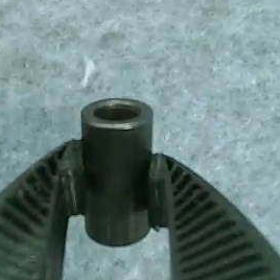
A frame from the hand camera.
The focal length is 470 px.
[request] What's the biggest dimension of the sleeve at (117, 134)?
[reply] close to 3.8 centimetres
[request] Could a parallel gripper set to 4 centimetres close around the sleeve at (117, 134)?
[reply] Yes.
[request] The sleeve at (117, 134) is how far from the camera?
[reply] Maybe 11.4 centimetres.
